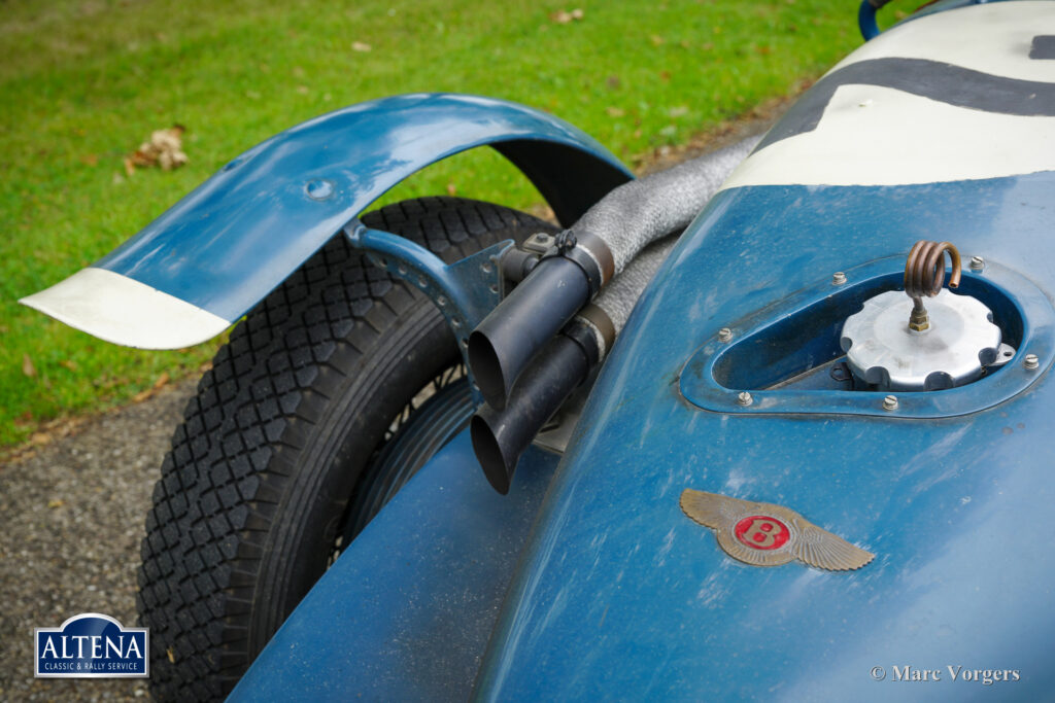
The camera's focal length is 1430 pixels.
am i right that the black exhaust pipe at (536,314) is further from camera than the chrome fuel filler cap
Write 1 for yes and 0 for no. 1
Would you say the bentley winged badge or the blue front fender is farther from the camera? The blue front fender.
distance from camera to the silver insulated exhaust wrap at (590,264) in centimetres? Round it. 143 centimeters.
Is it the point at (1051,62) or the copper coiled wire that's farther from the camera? The point at (1051,62).
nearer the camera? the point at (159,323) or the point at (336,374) The point at (159,323).
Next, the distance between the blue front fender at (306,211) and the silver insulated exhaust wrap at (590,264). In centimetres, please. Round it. 38 centimeters.
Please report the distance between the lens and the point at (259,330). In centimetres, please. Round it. 184 centimeters.
